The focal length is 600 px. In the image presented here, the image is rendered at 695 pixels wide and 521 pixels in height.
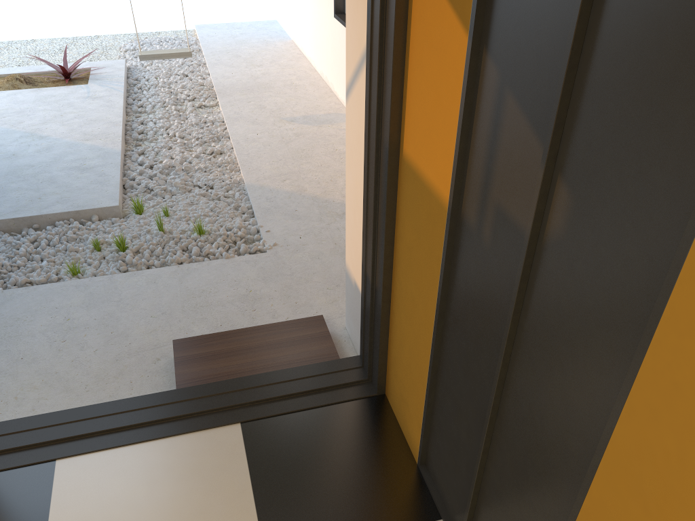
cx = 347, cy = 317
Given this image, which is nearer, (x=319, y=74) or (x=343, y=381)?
(x=343, y=381)

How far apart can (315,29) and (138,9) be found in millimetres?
7373

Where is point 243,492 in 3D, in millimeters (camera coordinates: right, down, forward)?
(-355, 601, 2055)

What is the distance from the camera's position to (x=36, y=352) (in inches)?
111

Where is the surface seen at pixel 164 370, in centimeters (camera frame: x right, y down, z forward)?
(-83, 24, 271)

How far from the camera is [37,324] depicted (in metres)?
2.97

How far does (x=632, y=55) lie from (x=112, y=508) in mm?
1941

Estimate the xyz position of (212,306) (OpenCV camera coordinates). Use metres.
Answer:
(-0.69, -0.06, 3.09)

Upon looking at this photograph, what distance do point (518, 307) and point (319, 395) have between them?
1.28 meters

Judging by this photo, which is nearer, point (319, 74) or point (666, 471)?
point (666, 471)

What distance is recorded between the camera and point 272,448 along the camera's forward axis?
2.20m

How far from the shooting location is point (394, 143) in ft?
5.78

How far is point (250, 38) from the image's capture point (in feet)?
23.8

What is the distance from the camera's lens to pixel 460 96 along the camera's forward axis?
1340mm

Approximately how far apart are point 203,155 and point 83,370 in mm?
2435

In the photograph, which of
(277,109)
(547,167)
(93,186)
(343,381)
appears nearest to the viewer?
(547,167)

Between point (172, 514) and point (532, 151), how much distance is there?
159cm

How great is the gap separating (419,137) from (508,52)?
0.47 metres

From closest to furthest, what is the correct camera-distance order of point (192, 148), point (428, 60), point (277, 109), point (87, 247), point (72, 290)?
point (428, 60), point (72, 290), point (87, 247), point (192, 148), point (277, 109)

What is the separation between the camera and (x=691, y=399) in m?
0.82

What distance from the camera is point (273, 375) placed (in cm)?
249

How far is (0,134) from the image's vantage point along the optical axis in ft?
15.5

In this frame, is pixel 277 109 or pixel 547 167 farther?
pixel 277 109
